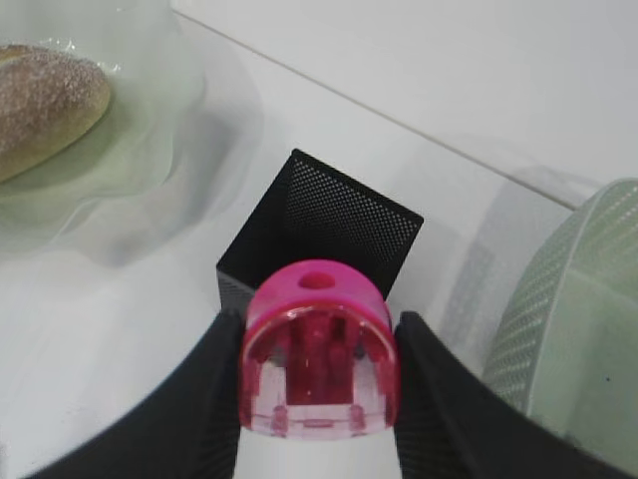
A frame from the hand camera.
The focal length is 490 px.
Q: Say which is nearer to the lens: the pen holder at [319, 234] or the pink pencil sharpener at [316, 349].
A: the pink pencil sharpener
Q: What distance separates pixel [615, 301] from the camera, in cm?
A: 34.4cm
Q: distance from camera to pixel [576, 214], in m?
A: 0.287m
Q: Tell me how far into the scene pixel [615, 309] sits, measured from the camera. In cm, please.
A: 34.1cm
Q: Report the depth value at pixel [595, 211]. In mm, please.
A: 296mm
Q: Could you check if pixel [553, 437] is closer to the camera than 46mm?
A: nope
